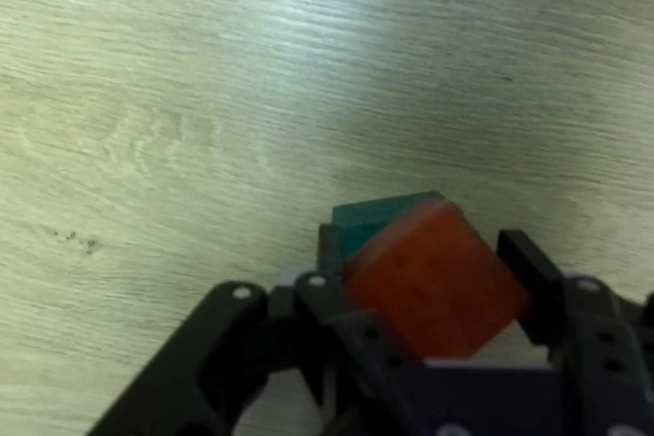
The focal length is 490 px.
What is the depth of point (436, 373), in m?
0.08
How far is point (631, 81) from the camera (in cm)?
21.7
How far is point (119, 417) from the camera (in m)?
0.08
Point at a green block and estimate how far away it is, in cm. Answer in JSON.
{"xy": [361, 218], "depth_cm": 19.5}
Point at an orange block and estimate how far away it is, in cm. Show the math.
Pixel: (426, 273)
Edge pixels: (384, 228), (482, 345)
Size in pixels = sqrt((482 - 384)^2 + (345 - 228)^2) = 153 px
Physical size ≈ 4.4 cm
Distance = focal length * physical size / size in pixels = 490 * 4.4 / 153 = 14.1 cm
